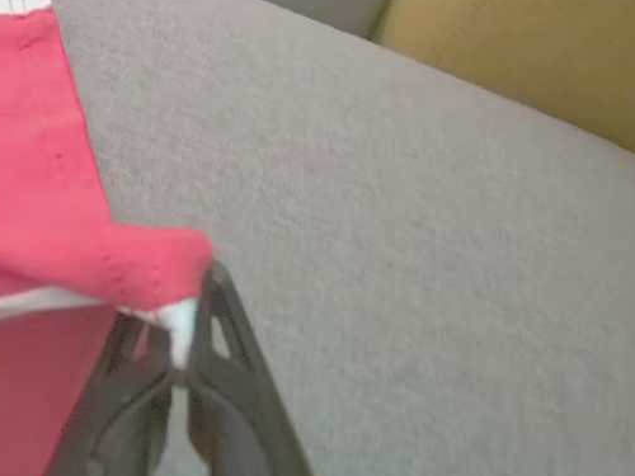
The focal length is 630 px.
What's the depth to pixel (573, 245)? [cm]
About 32.7 cm.

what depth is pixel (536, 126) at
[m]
Somewhere near 0.381 m.

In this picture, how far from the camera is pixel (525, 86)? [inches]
Close to 18.4 in.

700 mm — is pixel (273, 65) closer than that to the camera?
Yep

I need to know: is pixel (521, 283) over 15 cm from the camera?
Yep

